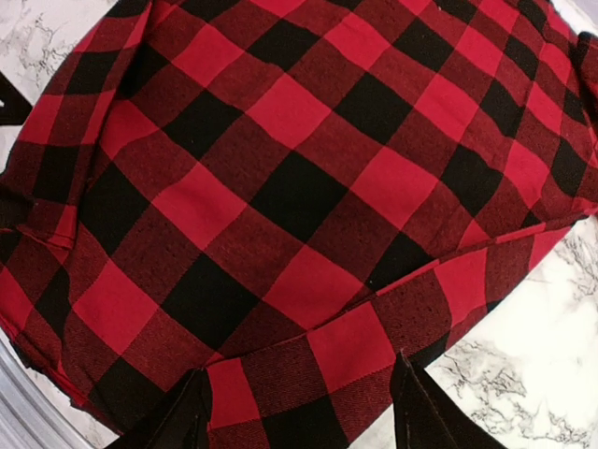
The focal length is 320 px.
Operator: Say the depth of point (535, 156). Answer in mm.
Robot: approximately 192 mm
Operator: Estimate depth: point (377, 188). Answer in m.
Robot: approximately 0.180 m
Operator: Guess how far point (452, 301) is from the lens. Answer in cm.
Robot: approximately 15.9 cm
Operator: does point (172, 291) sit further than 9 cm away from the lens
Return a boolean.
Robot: true
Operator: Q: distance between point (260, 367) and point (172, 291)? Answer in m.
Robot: approximately 0.063 m
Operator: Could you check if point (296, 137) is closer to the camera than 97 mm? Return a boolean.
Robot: false
